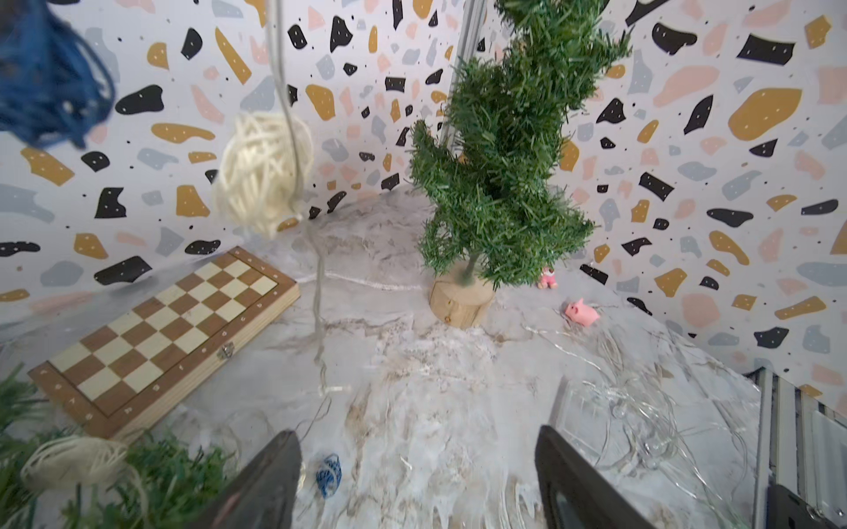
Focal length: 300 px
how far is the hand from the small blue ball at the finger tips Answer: Around 0.262m
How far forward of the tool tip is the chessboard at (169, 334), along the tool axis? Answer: Around 0.216m
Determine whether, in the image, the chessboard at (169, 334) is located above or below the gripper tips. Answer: Above
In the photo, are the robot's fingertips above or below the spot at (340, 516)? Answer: Above
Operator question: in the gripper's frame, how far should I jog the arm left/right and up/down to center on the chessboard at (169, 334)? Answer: Left by 0.290m; down by 0.125m
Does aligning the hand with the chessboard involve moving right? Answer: No
